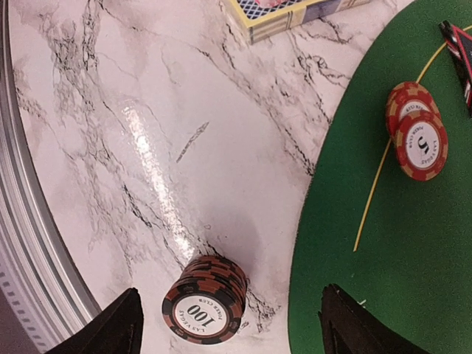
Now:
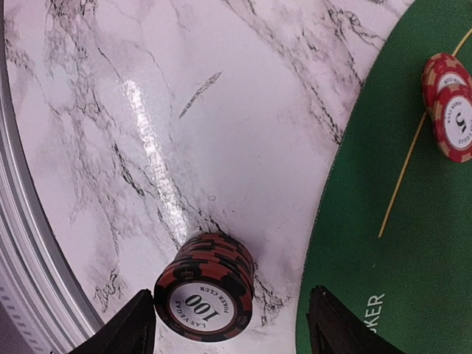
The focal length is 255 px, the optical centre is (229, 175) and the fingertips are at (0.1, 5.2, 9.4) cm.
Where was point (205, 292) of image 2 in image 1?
[203, 303]
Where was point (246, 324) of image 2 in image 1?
[237, 328]
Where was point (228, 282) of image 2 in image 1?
[220, 295]
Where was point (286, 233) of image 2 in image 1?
[272, 252]
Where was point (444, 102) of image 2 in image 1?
[405, 130]
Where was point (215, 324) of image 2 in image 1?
[212, 329]
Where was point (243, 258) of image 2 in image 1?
[235, 275]
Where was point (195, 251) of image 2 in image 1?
[195, 271]
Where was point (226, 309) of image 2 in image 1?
[220, 316]
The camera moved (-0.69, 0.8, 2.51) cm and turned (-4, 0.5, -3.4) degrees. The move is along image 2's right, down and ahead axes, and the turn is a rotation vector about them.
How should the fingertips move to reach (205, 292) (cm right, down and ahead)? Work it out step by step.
Same point in image 1: (203, 303)
Lens distortion: too large to triangulate
Depth by eye ≈ 8.7 cm
Right of the camera ≈ -0.9 cm
Down from the camera ≈ 4.3 cm
From the fingertips = (right, down, depth) − fingertips = (-0.9, 4.3, 8.7) − (0.1, 5.2, 9.4) = (-1.0, -0.9, -0.7) cm
Between the fingers? maybe
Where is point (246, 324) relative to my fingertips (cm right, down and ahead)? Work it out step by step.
Same point in image 1: (237, 328)
Lens distortion: too large to triangulate
Depth by eye ≈ 8.8 cm
Right of the camera ≈ 0.7 cm
Down from the camera ≈ 5.8 cm
From the fingertips = (right, down, depth) − fingertips = (0.7, 5.8, 8.8) − (0.1, 5.2, 9.4) = (0.6, 0.6, -0.6) cm
Between the fingers? yes
